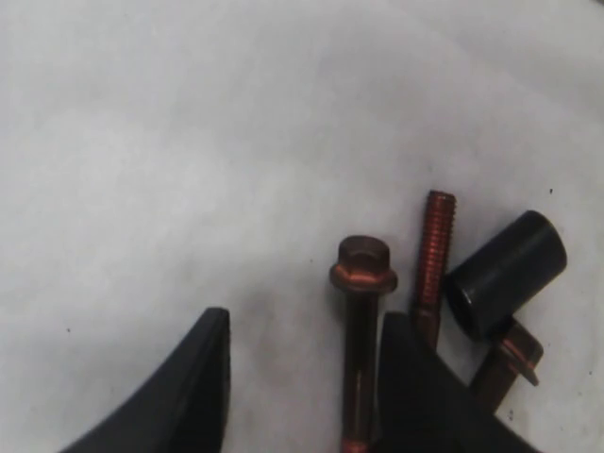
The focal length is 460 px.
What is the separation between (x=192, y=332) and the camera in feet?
0.34

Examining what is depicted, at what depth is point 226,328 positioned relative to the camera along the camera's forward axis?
0.348 feet

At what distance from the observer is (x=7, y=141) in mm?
119

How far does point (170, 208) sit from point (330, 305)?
0.05 m

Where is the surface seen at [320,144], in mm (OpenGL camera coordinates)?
(5, 17, -128)

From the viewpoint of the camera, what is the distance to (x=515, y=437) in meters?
0.07

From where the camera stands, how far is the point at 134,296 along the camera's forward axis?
0.13 meters

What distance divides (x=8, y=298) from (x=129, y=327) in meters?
0.03

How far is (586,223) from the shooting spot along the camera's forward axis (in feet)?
0.47

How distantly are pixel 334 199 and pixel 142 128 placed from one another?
5.4cm

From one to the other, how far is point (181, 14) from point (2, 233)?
7.3 centimetres

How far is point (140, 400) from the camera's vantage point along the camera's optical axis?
0.264ft

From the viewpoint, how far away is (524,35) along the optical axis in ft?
0.43

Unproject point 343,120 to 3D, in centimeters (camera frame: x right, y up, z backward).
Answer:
(1.1, 2.4, -12.8)

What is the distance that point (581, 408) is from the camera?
147mm

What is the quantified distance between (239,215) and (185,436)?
0.06 meters

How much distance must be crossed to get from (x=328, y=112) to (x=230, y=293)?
0.186ft

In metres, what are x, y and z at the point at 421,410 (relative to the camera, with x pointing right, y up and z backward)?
(0.021, -0.036, -0.083)
